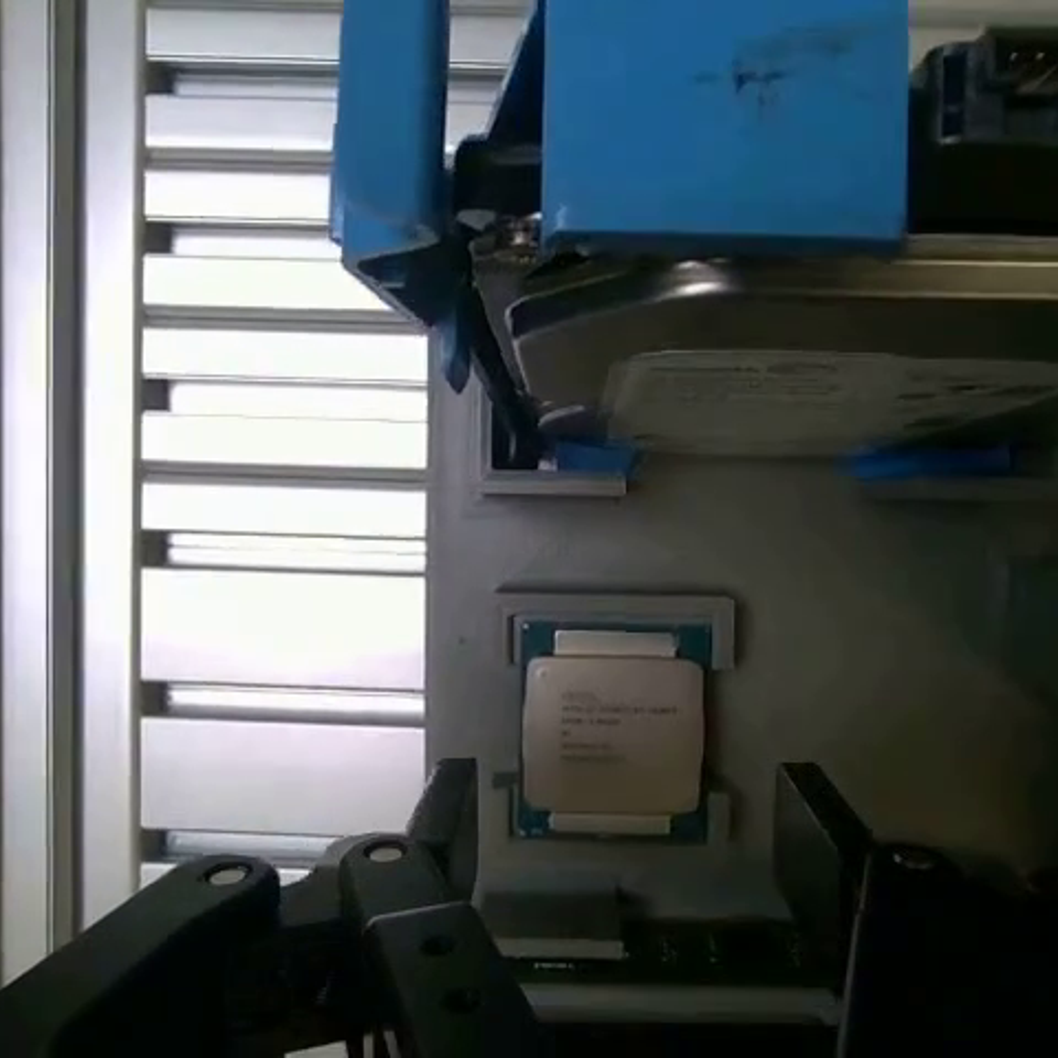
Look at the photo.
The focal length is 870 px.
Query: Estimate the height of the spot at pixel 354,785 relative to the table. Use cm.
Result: 0.0
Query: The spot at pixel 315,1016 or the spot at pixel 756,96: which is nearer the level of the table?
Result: spot at pixel 315,1016
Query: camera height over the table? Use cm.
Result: 21.9
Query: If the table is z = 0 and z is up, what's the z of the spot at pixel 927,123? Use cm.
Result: 14.9
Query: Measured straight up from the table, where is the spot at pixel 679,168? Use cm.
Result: 15.7
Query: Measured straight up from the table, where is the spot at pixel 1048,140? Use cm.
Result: 15.0
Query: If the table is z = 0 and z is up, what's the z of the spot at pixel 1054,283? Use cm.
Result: 14.7
